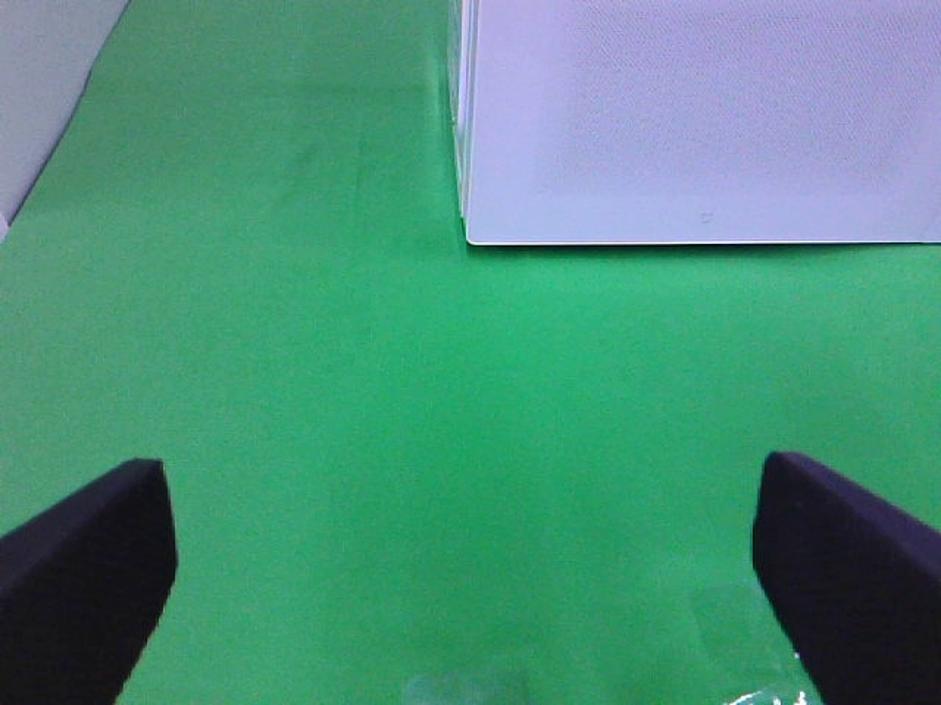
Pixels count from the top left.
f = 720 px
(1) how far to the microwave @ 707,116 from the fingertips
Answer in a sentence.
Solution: Distance is 41.3 cm.
